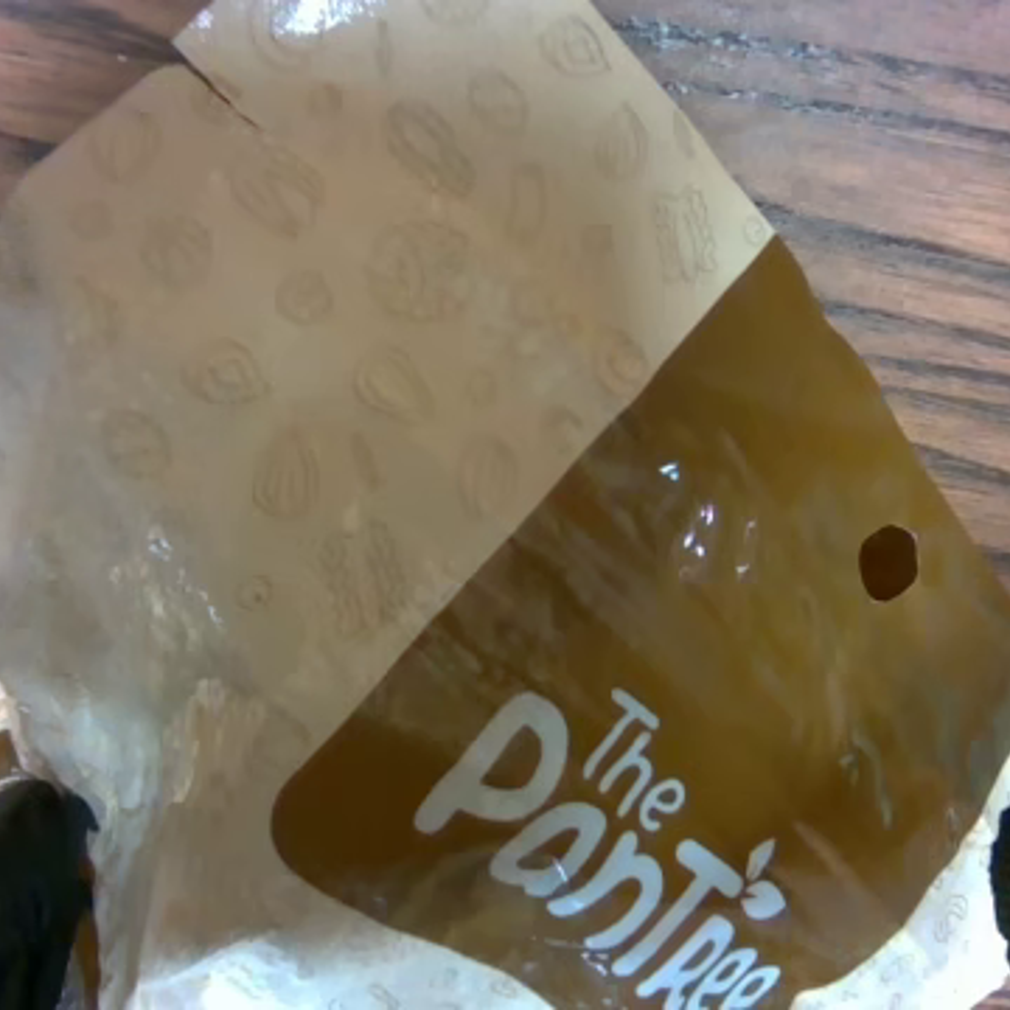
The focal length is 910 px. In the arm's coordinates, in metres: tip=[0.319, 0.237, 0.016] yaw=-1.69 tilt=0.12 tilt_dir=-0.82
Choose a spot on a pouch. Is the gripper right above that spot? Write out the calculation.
Pouch: at (512, 562)
Where the gripper would land: (557, 835)
Error right in the image: about -0.004 m
Error up in the image: about 0.036 m
Image right, in the arm's axes = (cos(yaw), sin(yaw)) = (cos(-1.69), sin(-1.69)) = (-0.119, -0.993)
Image up, in the arm's axes = (-sin(yaw), cos(yaw)) = (0.993, -0.119)
Move = error right * image right + error up * image up = -0.004 * (-0.119, -0.993) + 0.036 * (0.993, -0.119) = (0.036, 0.000) m
New position = tip + move = (0.319, 0.237) + (0.036, 0.000) = (0.355, 0.237) m
Length of the move = sqrt(0.036^2 + 0.000^2) = 0.036 m
Lined up (within 0.02 m)? 0.036 >= 0.02, so no
